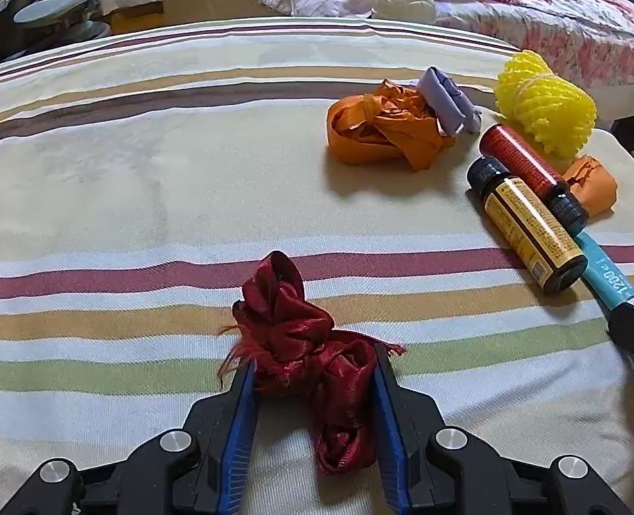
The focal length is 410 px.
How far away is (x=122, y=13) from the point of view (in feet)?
6.984

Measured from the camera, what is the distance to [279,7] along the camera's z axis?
590 mm

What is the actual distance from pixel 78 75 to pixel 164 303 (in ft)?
0.832

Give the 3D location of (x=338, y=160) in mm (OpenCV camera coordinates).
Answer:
(11, -48, 198)

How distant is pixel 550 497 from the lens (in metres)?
0.061

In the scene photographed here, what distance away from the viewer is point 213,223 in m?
0.166

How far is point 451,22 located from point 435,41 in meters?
0.294

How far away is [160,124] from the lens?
0.707 feet

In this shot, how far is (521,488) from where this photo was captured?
6.5cm

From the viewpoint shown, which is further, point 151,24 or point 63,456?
point 151,24

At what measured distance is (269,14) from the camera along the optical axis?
0.645 metres

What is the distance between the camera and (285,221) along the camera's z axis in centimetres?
16.9

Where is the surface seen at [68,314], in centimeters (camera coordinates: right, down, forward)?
(-9.2, 2.1, 13.2)

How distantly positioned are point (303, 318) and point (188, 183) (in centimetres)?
10.1

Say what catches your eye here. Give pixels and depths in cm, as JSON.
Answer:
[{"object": "striped tablecloth", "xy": [38, 227], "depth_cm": 15.9}, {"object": "crumpled dark red ribbon", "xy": [301, 348], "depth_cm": 10.9}]

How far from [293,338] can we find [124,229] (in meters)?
0.096

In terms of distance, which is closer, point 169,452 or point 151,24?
point 169,452

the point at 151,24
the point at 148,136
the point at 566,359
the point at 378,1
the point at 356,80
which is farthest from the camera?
the point at 151,24
